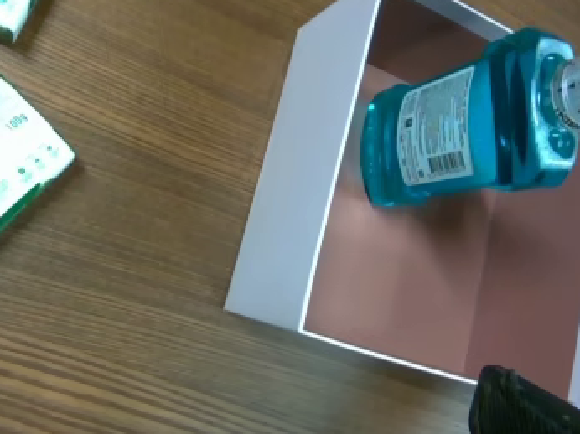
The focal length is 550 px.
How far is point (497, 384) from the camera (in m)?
0.087
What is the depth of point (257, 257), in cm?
30.2
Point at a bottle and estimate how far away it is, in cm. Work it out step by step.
Position in the image: (471, 131)
Edges: (510, 36), (529, 189)
Size in pixels = sqrt((529 - 510)**2 + (189 - 36)**2) = 154 px
Real size ~ 7.4 cm
Depth = focal length * real size / size in pixels = 550 * 7.4 / 154 = 26.4 cm
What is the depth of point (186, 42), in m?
0.332
